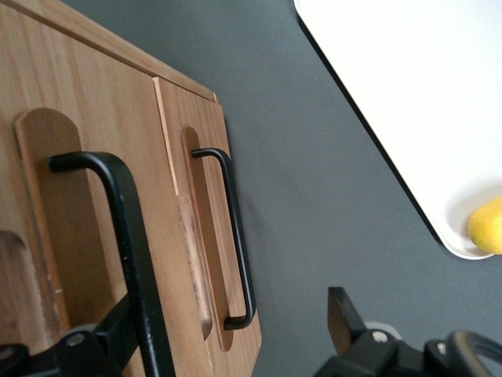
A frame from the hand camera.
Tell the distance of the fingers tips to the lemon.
290 mm
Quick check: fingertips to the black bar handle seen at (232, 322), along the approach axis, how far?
115 mm
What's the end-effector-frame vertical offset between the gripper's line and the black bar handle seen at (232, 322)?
86 mm down
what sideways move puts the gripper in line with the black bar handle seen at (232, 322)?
12 mm left
